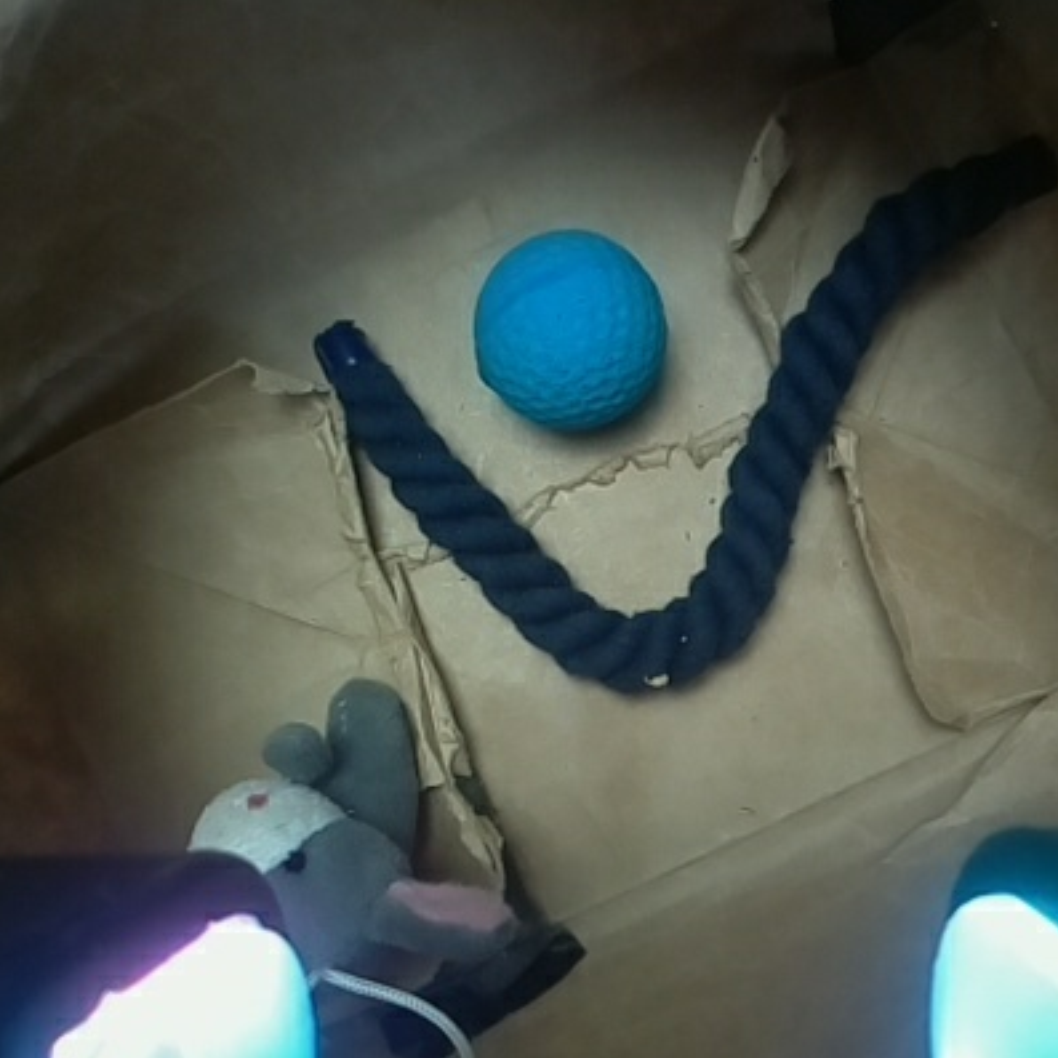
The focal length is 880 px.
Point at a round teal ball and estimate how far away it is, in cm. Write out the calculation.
Pixel: (568, 326)
Edge pixels: (570, 233), (570, 430)
Size in pixels = 430 - 233 = 197 px
Physical size ≈ 3.9 cm
Distance = focal length · physical size / size in pixels = 880 · 3.9 / 197 = 17.4 cm
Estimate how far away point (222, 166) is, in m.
0.180
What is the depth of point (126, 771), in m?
0.212
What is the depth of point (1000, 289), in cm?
19.7
